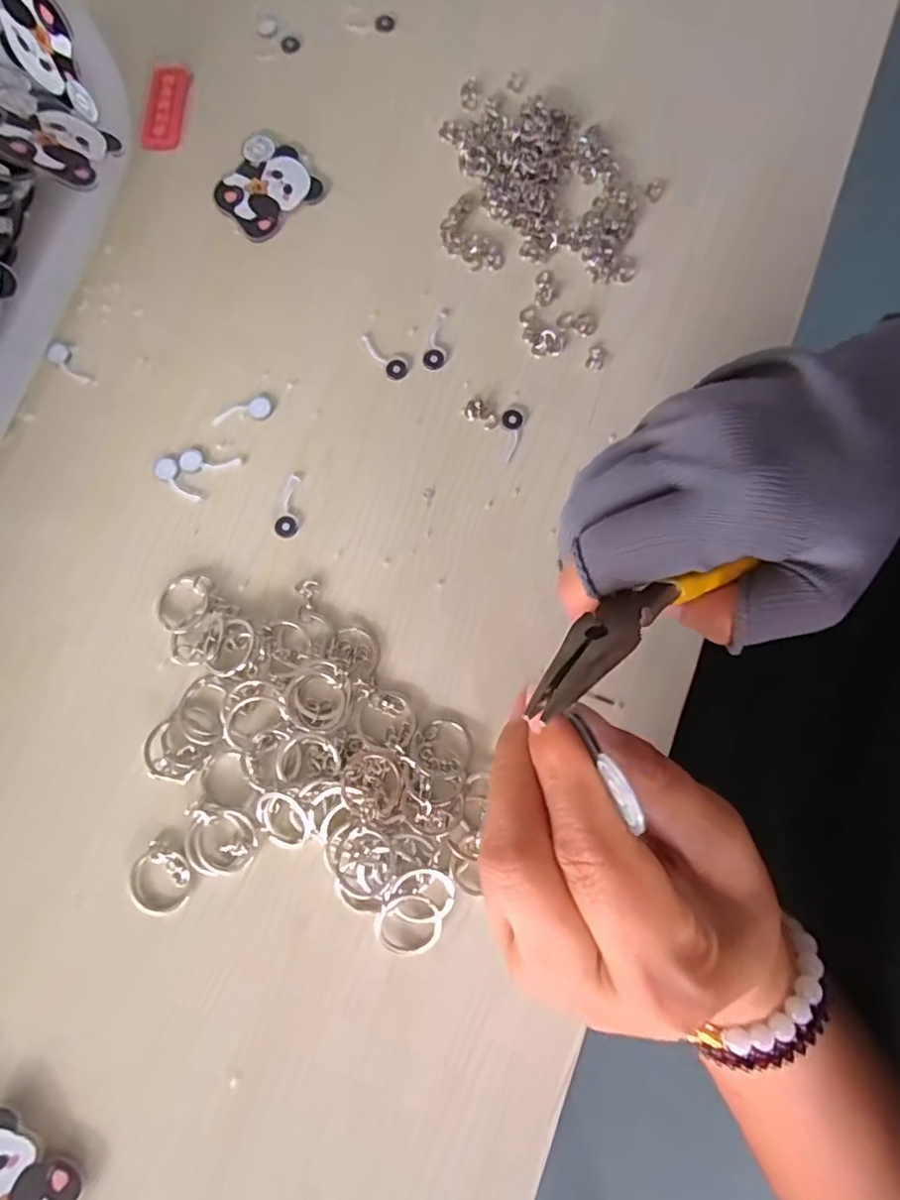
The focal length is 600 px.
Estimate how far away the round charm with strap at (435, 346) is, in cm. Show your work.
Endpoints: (447, 308), (426, 369)
Real size ≈ 3.0 cm
Size in pixels = √((447 − 426)² + (369 − 308)²) = 65 px
Distance = focal length × real size ÷ size in pixels = 600 × 3.0 ÷ 65 = 27.7 cm
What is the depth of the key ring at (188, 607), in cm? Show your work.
Endpoints: (184, 574), (184, 632)
Real size ≈ 2.5 cm
Size in pixels = 632 − 574 = 58 px
Distance = focal length × real size ÷ size in pixels = 600 × 2.5 ÷ 58 = 25.9 cm
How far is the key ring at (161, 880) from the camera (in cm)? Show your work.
Endpoints: (163, 834), (163, 916)
Real size ≈ 3.2 cm
Size in pixels = 916 − 834 = 82 px
Distance = focal length × real size ÷ size in pixels = 600 × 3.2 ÷ 82 = 23.4 cm
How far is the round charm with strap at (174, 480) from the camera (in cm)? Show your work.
Endpoints: (163, 455), (196, 502)
Real size ≈ 2.5 cm
Size in pixels = √((196 − 163)² + (502 − 455)²) = 57 px
Distance = focal length × real size ÷ size in pixels = 600 × 2.5 ÷ 57 = 26.3 cm
